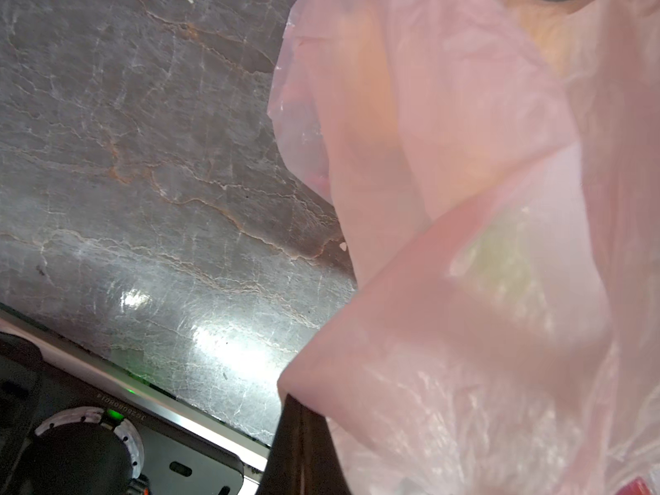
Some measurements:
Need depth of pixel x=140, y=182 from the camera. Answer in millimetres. 173 millimetres
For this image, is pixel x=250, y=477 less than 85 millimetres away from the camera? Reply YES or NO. NO
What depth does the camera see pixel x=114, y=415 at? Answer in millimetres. 171 millimetres
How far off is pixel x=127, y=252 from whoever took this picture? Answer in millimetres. 172 millimetres
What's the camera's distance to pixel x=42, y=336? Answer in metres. 0.161 metres
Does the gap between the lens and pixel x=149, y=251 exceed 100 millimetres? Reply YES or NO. YES
